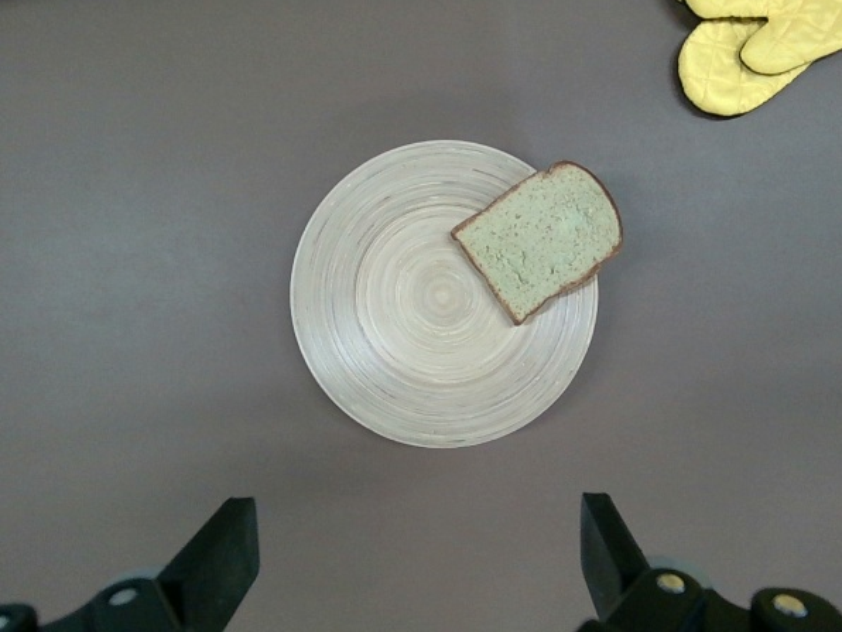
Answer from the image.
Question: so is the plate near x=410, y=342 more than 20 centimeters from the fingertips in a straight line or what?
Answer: Yep.

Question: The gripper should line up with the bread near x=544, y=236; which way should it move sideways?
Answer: Right.

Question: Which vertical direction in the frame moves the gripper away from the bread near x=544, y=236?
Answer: Down.

